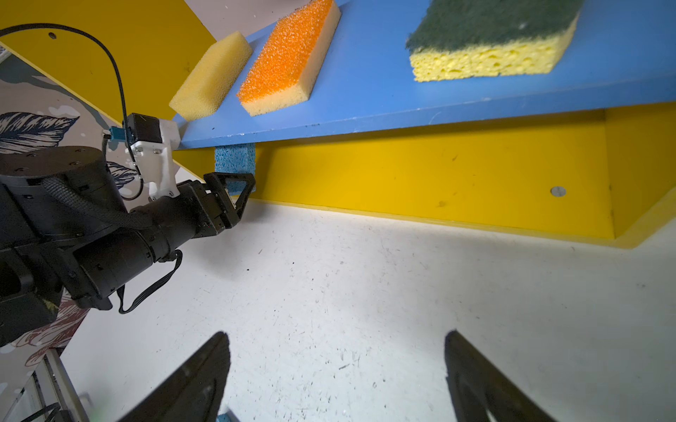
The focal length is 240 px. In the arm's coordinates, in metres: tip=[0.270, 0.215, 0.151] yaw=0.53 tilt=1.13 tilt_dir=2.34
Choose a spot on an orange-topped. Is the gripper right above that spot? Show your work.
Orange-topped: at (278, 85)
Spot straight below the gripper: (412, 366)
Offset right in the picture ≈ -0.042 m
Offset up in the picture ≈ 0.170 m
Picture right, in the arm's axes = (cos(yaw), sin(yaw)) = (cos(0.53), sin(0.53)) = (0.863, 0.506)
Picture up, in the arm's axes = (-sin(yaw), cos(yaw)) = (-0.506, 0.863)
Move = offset right × picture right + offset up × picture up = -0.042 × (0.863, 0.506) + 0.170 × (-0.506, 0.863) = (-0.122, 0.125) m
Target = tip + move = (0.270, 0.215) + (-0.122, 0.125) = (0.148, 0.340) m
Distance to move = √((-0.122)² + 0.125²) = 0.175 m
Lined up (within 0.02 m)? 0.175 ≥ 0.02, so no
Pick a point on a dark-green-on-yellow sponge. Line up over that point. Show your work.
Dark-green-on-yellow sponge: at (473, 37)
Spot straight below the gripper: (412, 366)
Offset right in the picture ≈ 0.080 m
Offset up in the picture ≈ 0.109 m
Picture right, in the arm's axes = (cos(yaw), sin(yaw)) = (cos(0.53), sin(0.53)) = (0.863, 0.506)
Picture up, in the arm's axes = (-sin(yaw), cos(yaw)) = (-0.506, 0.863)
Move = offset right × picture right + offset up × picture up = 0.080 × (0.863, 0.506) + 0.109 × (-0.506, 0.863) = (0.014, 0.135) m
Target = tip + move = (0.270, 0.215) + (0.014, 0.135) = (0.284, 0.350) m
Distance to move = √(0.014² + 0.135²) = 0.136 m
Lined up to begin with (within 0.02 m)? 0.136 ≥ 0.02, so no
